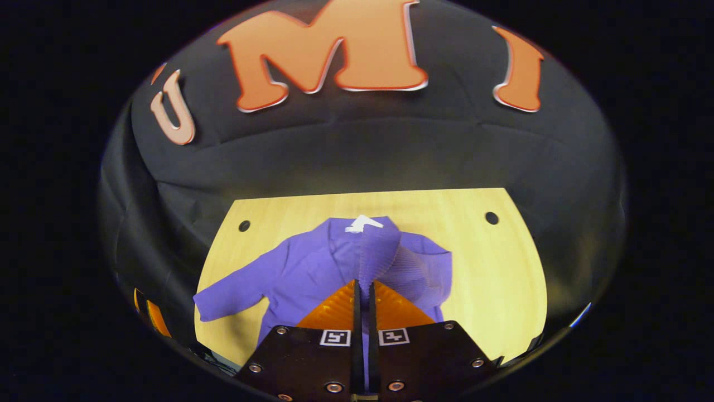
Tell me if the point at [314, 144] is nearer to the camera than 60cm. Write 1 for yes and 0 for no.
Answer: 1
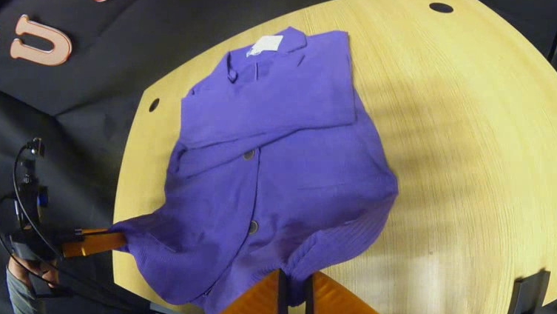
Tell me if the point at [336, 103] is nearer to the camera than 20cm. Write 1 for yes and 0 for no.
Answer: 0
